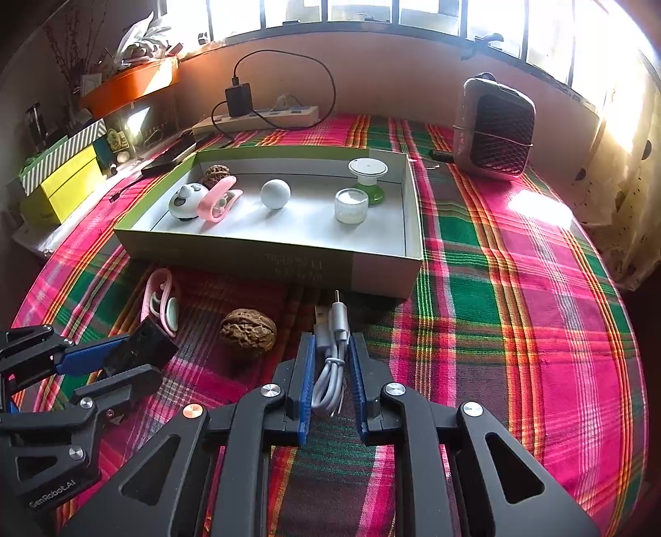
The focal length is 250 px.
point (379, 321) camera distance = 14.6 centimeters
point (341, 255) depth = 13.5 centimeters
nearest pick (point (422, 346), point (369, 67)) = point (422, 346)
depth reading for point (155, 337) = 11.0 centimeters
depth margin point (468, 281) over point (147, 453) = 12.0 centimeters
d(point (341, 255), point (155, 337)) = 11.1 centimeters
